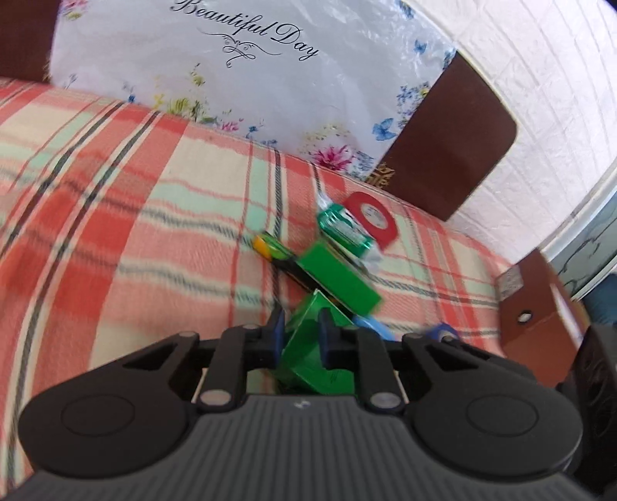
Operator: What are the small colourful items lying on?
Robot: They are lying on a checked cloth.
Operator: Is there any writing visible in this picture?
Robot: Yes, there is writing visible on a white surface.
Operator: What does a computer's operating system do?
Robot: It manages the computer's hardware and lets other programs run.
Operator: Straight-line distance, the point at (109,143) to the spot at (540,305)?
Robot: 536 millimetres
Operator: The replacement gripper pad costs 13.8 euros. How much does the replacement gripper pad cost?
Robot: 13.8 euros
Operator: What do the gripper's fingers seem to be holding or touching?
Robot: a green block-like object
